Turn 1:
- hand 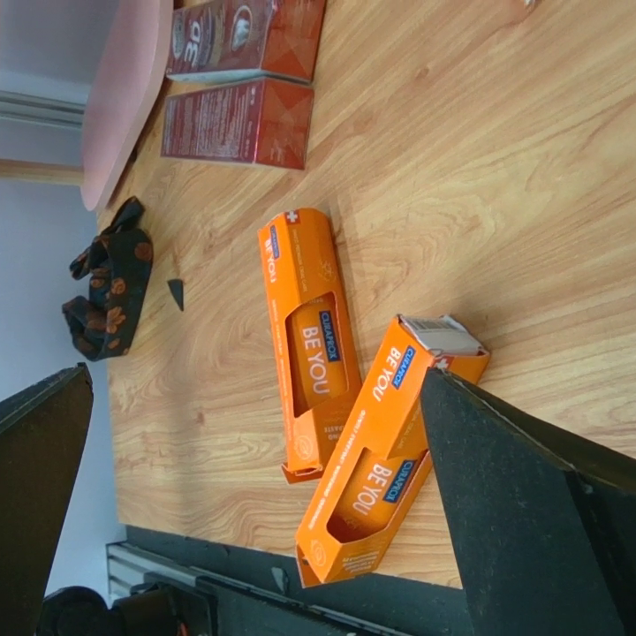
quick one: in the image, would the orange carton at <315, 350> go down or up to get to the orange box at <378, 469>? Down.
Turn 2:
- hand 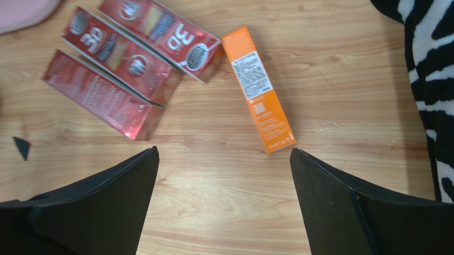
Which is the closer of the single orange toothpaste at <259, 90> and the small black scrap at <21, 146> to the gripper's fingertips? The single orange toothpaste.
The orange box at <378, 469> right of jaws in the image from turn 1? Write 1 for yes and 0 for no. 1
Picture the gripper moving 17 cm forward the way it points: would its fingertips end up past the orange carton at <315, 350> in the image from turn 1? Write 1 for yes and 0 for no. 1
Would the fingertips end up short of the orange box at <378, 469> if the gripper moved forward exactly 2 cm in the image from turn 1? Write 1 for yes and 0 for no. 1
